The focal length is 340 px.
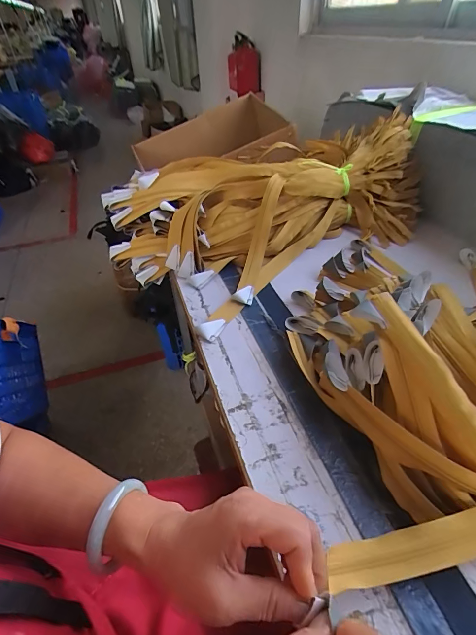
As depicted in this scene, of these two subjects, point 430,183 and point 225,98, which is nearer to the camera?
point 430,183

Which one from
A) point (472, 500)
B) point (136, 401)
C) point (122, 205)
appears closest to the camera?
point (472, 500)

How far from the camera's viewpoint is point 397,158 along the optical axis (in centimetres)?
75.4

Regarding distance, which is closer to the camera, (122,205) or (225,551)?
(225,551)

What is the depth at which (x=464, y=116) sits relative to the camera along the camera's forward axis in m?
0.796

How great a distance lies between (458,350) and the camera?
41.6 centimetres

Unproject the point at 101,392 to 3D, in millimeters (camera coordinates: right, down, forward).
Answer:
(-585, 322, 1449)

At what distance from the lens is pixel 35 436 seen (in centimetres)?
35.2

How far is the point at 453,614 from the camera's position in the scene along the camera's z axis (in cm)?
29.5

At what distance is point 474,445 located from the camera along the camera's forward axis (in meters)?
0.327

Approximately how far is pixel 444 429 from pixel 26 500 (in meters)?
0.406

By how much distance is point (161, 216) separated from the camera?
0.702 metres

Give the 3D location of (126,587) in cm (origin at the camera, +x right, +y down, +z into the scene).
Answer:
(-11.1, 27.0, 33.8)

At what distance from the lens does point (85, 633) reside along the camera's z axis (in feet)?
0.876

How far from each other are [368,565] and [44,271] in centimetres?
232.1

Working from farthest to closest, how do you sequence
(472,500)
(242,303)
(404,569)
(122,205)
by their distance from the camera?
(122,205) > (242,303) > (472,500) > (404,569)

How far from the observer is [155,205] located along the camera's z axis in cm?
69.5

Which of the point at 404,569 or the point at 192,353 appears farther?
the point at 192,353

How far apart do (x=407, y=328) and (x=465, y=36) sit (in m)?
1.225

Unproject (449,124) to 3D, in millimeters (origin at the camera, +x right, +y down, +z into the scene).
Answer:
(466, -425, 744)

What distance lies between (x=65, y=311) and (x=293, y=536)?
6.878 ft

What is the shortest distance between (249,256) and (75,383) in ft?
3.757

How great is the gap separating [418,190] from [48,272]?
6.843 feet
